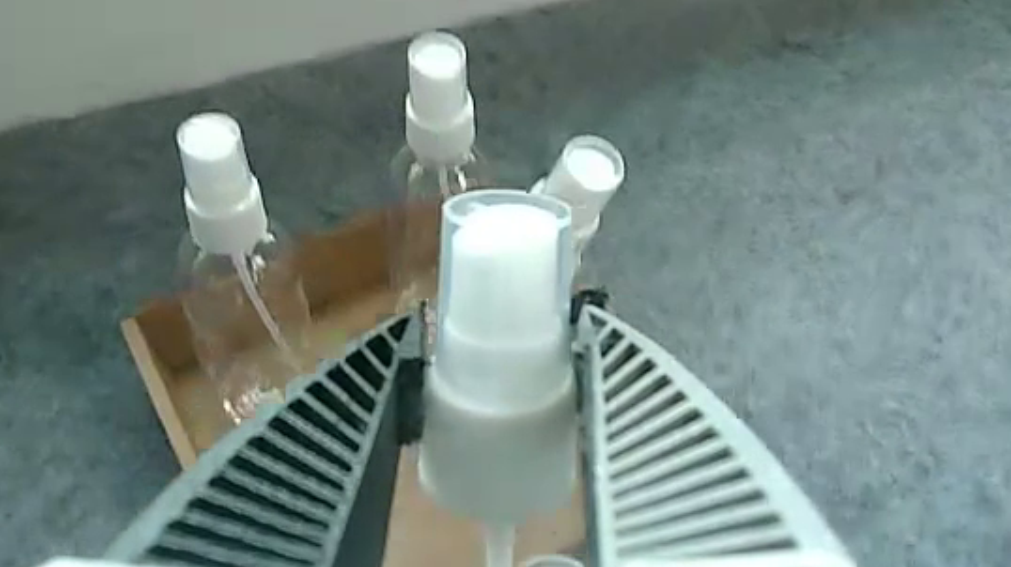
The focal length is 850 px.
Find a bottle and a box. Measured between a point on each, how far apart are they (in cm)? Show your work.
Bottle: pixel (243, 288), depth ≈ 27.1 cm
Box: pixel (346, 254), depth ≈ 35.7 cm
Offset across the image ≈ 2.2 cm
Depth offset = 35.7 − 27.1 = 8.6 cm
Total distance = √(offset across the image² + depth offset²) = √(2.2² + 8.6²) = 8.9 cm
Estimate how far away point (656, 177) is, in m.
0.437
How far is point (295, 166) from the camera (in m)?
0.429
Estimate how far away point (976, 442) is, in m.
0.338
